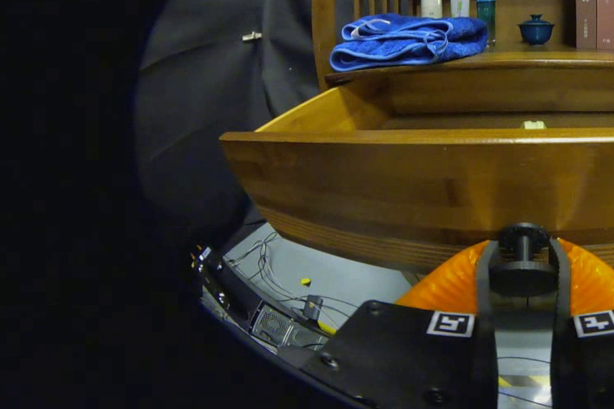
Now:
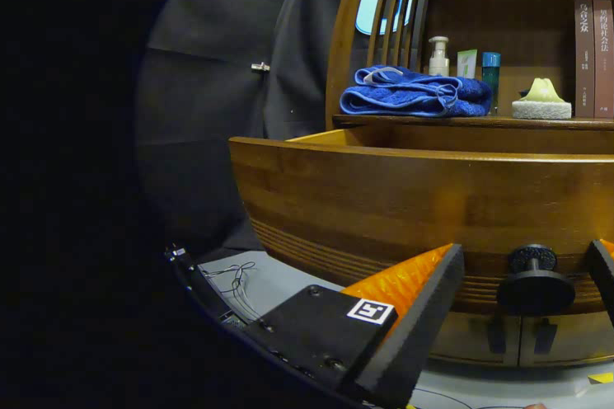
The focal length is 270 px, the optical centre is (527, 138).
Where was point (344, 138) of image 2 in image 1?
[340, 97]
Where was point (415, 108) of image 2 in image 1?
[406, 57]
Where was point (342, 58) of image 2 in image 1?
[326, 18]
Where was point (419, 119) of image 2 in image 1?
[411, 67]
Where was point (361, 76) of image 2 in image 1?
[348, 31]
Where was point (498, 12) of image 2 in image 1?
out of view
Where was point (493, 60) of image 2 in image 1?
out of view
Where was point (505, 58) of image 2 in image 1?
out of view
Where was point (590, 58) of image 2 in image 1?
out of view
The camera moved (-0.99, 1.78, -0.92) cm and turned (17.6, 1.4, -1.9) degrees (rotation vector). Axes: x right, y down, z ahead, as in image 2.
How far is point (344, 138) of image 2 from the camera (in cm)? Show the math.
In image 1: (340, 97)
Lens distortion: too large to triangulate
Estimated depth ~ 27.6 cm
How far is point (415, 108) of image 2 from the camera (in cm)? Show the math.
In image 1: (406, 57)
Lens distortion: too large to triangulate
Estimated depth ~ 29.8 cm
